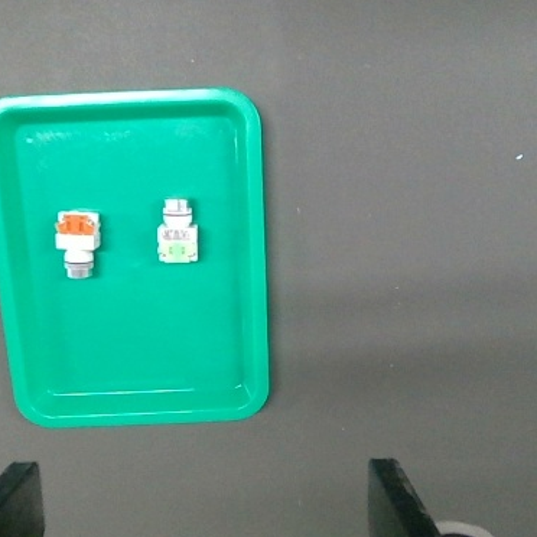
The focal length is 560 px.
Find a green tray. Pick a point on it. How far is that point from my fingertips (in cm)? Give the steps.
Where the fingertips would meet: pixel (207, 497), depth ≈ 16.4 cm
Green tray: pixel (149, 341), depth ≈ 59.6 cm
Ahead = object depth − fingertip depth = 59.6 − 16.4 = 43.2 cm
Right of the fingertips ≈ -8.9 cm
Down from the fingertips ≈ -0.4 cm
Straight-line distance = √(ahead² + right² + down²) = √(43.2² + (-8.9)² + (-0.4)²) = 44.1 cm
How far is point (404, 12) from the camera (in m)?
0.527
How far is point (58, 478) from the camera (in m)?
0.634
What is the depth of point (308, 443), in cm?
62.8
